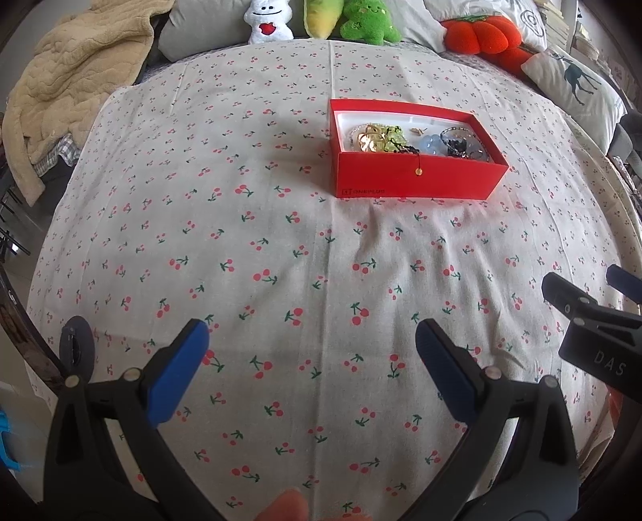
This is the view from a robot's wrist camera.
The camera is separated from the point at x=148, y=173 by 26 cm.
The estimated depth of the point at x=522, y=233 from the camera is 19 cm.
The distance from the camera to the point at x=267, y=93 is 33 cm.
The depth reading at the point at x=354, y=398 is 14 cm.
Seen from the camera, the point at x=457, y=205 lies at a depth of 21 cm.
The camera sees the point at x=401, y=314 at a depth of 17 cm.
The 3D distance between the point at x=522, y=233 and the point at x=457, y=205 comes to 9 cm.
